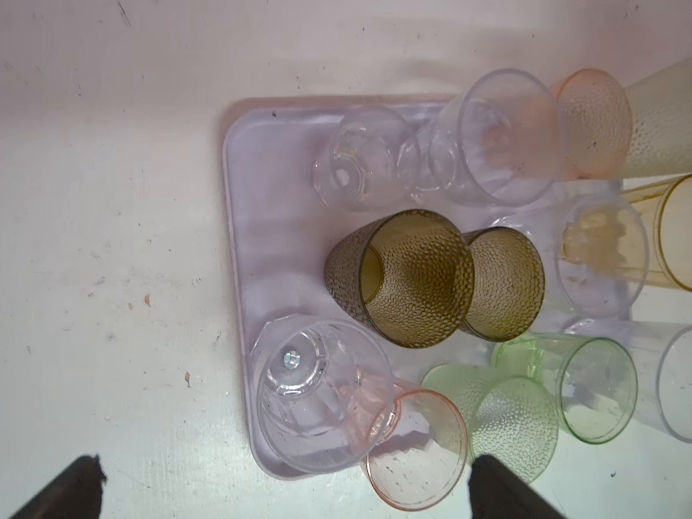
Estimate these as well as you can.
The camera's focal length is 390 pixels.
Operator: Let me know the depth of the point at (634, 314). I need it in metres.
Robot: 0.450 metres
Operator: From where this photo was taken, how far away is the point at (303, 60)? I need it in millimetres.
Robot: 314 millimetres
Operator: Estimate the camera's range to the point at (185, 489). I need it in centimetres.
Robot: 27.9 centimetres
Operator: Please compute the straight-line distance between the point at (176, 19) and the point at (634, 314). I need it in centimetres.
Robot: 50.2 centimetres
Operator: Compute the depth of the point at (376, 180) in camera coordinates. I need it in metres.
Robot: 0.335 metres
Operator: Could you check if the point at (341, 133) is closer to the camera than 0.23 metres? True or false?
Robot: False
